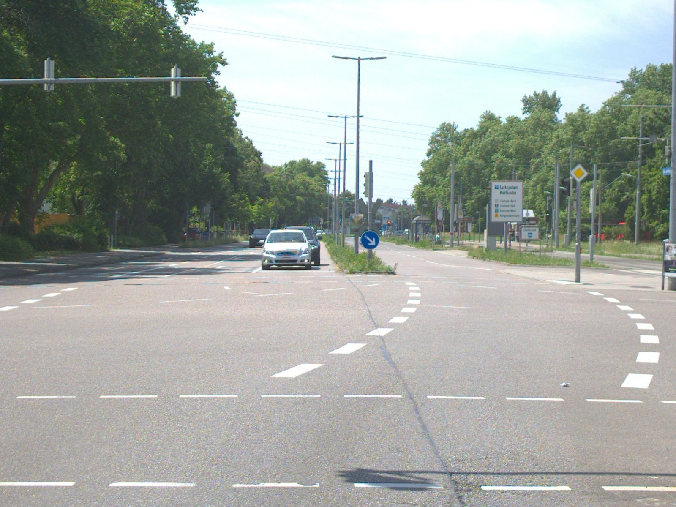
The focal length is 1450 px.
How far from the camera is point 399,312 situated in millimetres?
25757

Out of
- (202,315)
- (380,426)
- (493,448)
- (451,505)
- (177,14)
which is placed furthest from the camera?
(177,14)

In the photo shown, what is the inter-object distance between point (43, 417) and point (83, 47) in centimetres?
3911

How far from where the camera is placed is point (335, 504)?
25.8 feet

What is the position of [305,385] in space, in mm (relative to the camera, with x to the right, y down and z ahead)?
(-307, 1218, 13512)

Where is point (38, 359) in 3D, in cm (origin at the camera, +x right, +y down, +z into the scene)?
(-336, 118, 1631)

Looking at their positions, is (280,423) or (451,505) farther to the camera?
(280,423)

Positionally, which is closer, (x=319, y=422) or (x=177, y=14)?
(x=319, y=422)

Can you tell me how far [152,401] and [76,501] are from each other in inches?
175

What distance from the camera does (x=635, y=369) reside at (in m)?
16.0

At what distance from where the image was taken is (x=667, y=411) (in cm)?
1221

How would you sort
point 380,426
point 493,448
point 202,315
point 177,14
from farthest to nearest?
point 177,14, point 202,315, point 380,426, point 493,448

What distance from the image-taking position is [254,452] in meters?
9.58

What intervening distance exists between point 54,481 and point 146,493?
0.66 meters

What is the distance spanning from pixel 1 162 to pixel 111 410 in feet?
153

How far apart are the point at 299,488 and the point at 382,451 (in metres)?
1.31

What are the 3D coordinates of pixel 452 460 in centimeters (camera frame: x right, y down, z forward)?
(74, 133, 932)

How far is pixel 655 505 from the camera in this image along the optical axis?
802 cm

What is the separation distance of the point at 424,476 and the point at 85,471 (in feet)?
6.82

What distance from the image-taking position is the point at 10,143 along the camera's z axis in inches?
2157

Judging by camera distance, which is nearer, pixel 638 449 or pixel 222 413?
pixel 638 449

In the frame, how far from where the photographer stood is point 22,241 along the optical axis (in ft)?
205

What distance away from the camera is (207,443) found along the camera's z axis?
9.93 metres
